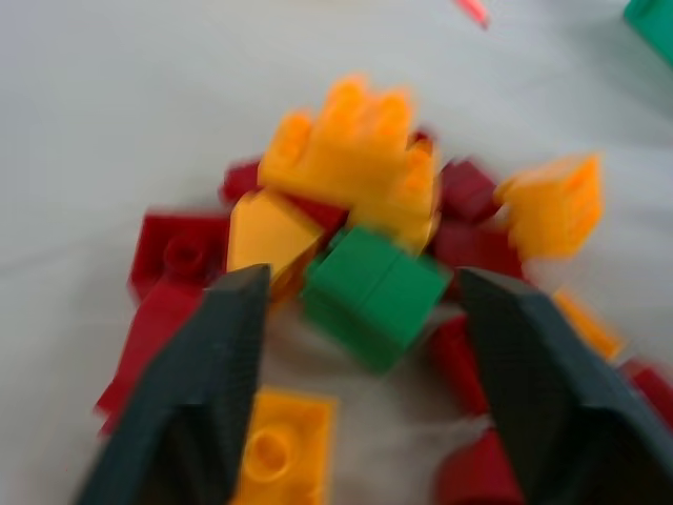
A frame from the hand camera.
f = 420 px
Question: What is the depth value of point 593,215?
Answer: approx. 7.1in

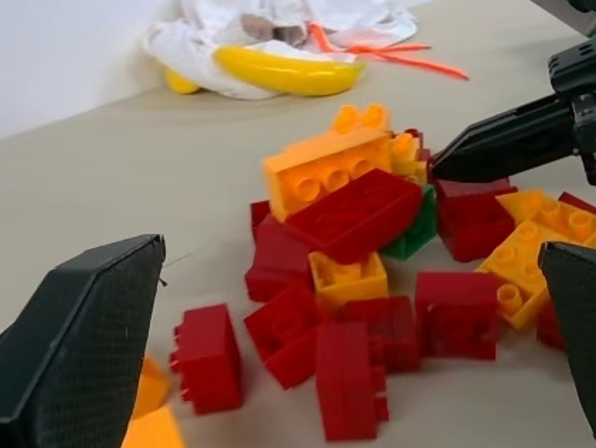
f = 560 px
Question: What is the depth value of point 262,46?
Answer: approx. 23.9in

